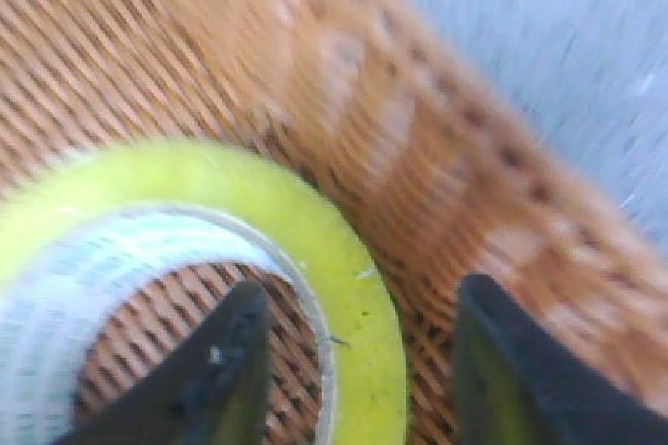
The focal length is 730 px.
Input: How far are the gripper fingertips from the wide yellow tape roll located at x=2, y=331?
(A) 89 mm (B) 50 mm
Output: A
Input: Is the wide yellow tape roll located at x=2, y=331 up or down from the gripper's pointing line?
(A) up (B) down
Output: B
